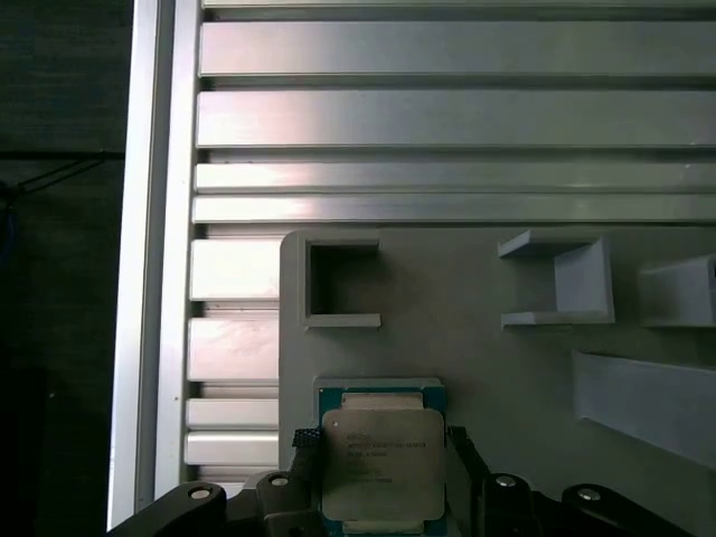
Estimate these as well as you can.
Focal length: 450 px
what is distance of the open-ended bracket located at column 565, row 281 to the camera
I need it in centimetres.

20.7

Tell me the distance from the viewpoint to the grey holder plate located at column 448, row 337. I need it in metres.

0.214

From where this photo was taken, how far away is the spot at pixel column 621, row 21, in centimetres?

23.8

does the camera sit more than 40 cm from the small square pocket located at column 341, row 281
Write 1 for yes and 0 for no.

0

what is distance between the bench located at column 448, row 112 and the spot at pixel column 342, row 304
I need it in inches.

4.5

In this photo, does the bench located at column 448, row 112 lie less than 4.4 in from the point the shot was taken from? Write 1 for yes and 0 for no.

0

